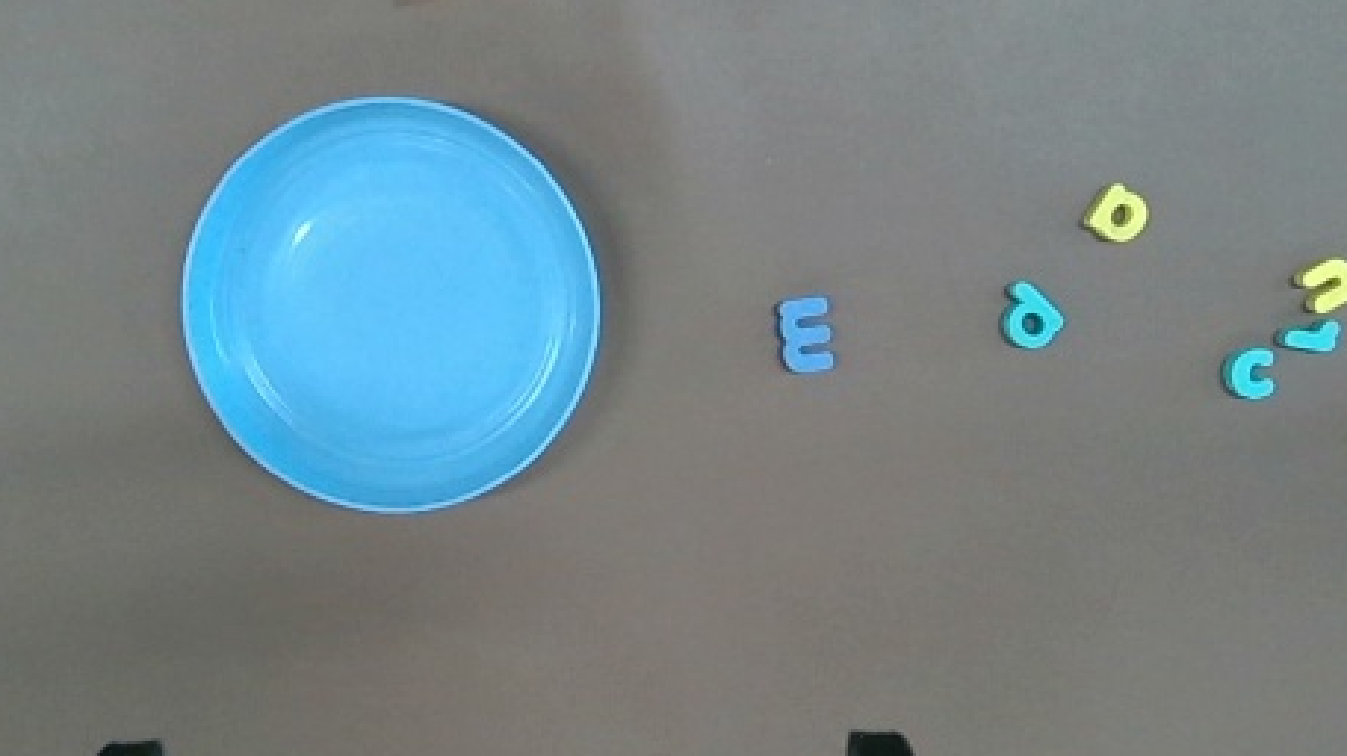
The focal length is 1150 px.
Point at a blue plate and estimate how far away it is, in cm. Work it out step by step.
Location: (394, 305)
Endpoints: (181, 305), (601, 305)
Size in the image = 601 - 181 = 420 px
Physical size ≈ 19.8 cm
Distance = focal length · physical size / size in the image = 1150 · 19.8 / 420 = 54.2 cm
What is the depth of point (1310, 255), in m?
0.562
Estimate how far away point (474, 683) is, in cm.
59.2
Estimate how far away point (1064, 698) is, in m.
0.594
